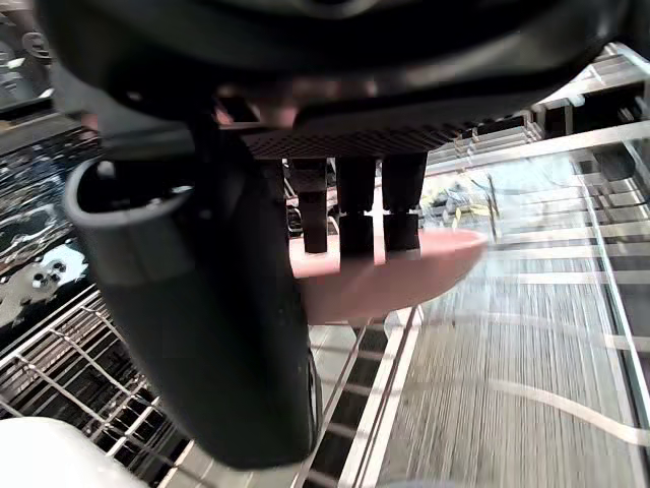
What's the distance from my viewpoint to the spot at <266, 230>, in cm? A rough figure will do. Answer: About 6 cm
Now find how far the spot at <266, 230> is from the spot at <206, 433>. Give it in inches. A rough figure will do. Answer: About 2 in
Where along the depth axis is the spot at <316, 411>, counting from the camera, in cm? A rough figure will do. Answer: About 10 cm
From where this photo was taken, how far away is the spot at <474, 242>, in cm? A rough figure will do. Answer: About 11 cm
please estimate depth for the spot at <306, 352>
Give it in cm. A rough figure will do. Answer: About 8 cm
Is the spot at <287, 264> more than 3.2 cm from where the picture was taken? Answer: Yes
